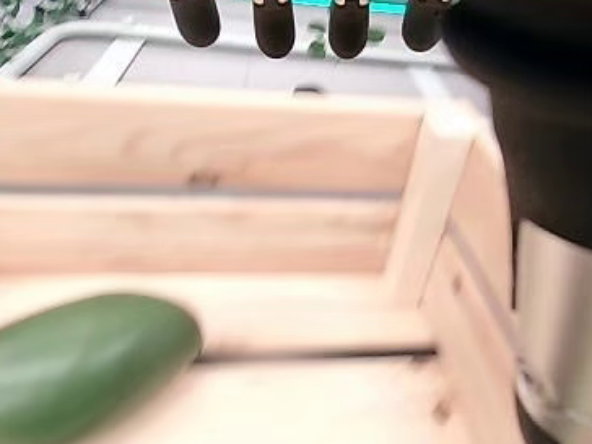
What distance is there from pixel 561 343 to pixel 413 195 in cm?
20.7

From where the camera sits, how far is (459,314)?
0.847 ft

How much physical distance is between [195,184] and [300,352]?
0.346 feet

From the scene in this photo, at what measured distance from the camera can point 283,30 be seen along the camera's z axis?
180 mm

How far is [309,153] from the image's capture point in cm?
26.8

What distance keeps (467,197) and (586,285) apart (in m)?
0.195

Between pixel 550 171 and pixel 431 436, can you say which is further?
pixel 431 436

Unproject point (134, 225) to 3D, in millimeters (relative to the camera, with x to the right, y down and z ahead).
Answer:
(-85, 1, 279)

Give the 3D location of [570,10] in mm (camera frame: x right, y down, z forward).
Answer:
(27, -21, 48)

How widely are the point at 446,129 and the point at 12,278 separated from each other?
247 mm

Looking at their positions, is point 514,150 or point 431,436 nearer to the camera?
point 514,150

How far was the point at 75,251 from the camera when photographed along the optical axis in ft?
0.945

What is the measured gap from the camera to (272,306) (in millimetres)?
298

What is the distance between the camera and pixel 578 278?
6.2 cm

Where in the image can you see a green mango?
(62, 368)

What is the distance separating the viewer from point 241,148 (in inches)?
10.36

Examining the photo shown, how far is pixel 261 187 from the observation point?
27.8cm
